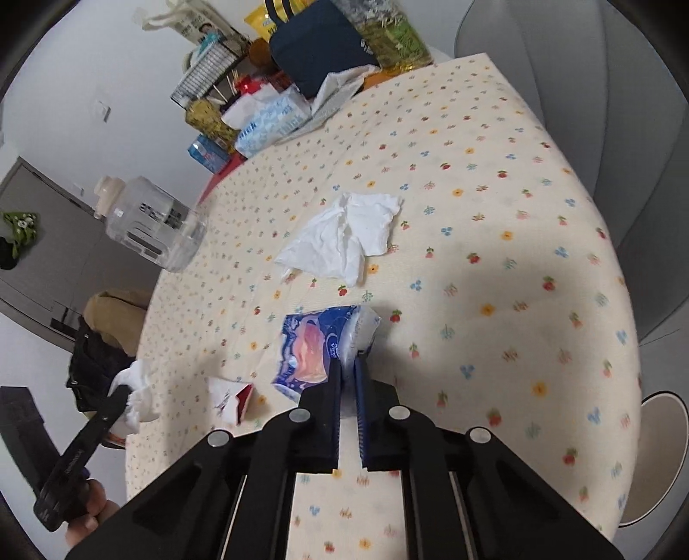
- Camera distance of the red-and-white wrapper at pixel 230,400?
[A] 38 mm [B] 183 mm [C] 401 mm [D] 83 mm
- [B] 183 mm
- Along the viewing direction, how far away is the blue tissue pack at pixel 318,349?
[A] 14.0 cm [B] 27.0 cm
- [A] 14.0 cm
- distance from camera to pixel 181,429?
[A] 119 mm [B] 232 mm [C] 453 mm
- [B] 232 mm
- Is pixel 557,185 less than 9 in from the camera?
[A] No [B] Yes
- [B] Yes
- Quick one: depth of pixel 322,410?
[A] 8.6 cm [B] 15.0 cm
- [A] 8.6 cm
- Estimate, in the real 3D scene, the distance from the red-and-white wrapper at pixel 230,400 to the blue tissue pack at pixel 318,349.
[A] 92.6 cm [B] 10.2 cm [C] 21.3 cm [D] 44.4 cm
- [B] 10.2 cm
